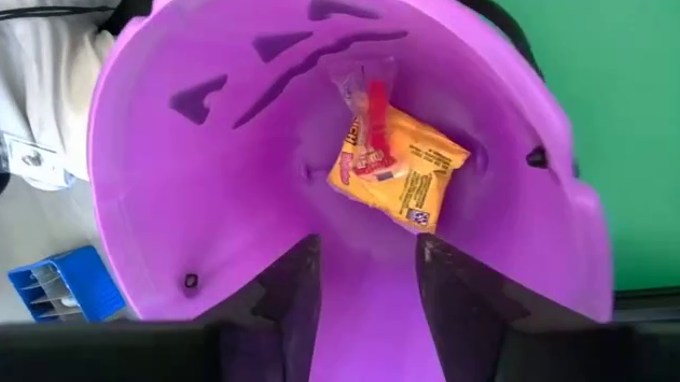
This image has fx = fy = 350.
What depth would a depth sensor at the camera report for the spot at <503, 365>? Roughly is fine. Write numbers in words. sixty-four millimetres
What depth would a depth sensor at the camera report for the spot at <305, 361>? Roughly is fine. Write numbers in words. seventy-eight millimetres
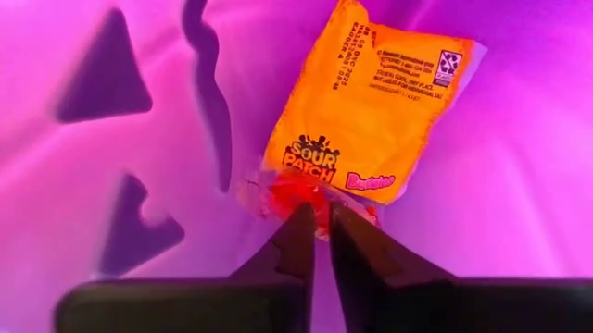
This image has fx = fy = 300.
What depth would a depth sensor at the camera report for the spot at <51, 175>? Roughly is fine. Write numbers in words. one hundred twenty-three millimetres
What depth would a depth sensor at the camera report for the spot at <292, 299>? Roughly is fine. Write numbers in words. thirty-nine millimetres
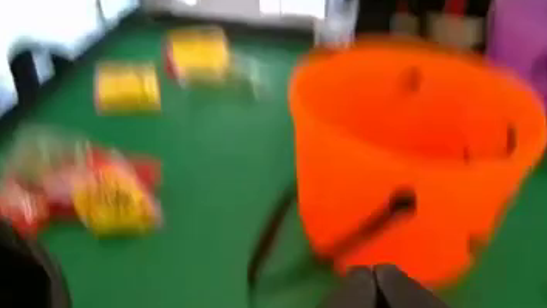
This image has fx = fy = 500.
What depth would a depth sensor at the camera report for the spot at <478, 85>? Roughly is fine. Write numbers in words. three hundred ninety-five millimetres
What depth would a depth sensor at the camera report for the spot at <397, 219>? Roughly is fine. Write numbers in words. two hundred ninety-seven millimetres
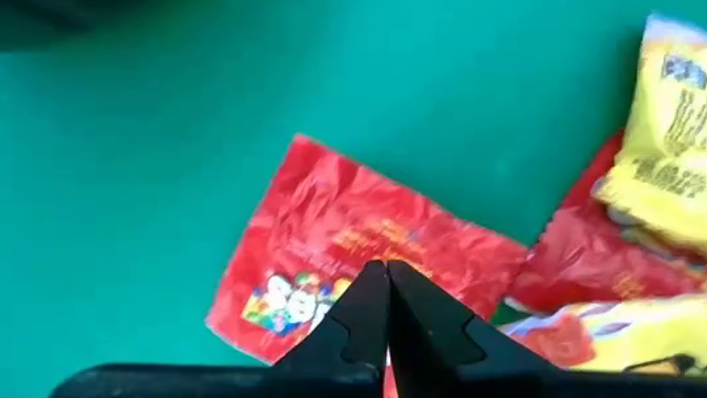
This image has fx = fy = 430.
What depth would a depth sensor at the camera report for the spot at <503, 180>? Roughly is fine. Write numbers in words. one hundred forty-five millimetres
What depth would a depth sensor at the camera report for the spot at <213, 334>? Roughly is fine. Write numbers in words. one hundred fifty-one millimetres
